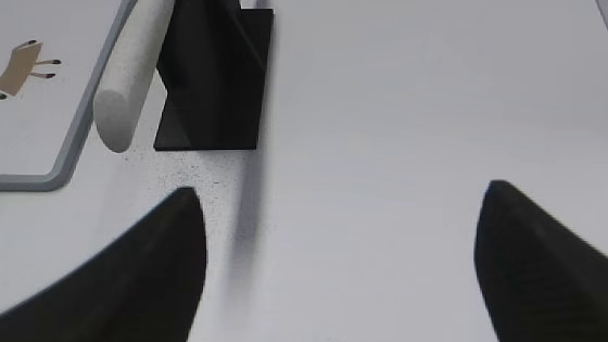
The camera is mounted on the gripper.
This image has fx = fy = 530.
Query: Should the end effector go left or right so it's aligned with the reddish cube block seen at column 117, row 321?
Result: I can't find the reddish cube block in this picture.
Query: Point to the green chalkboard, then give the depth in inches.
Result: I can't find the green chalkboard in this picture.
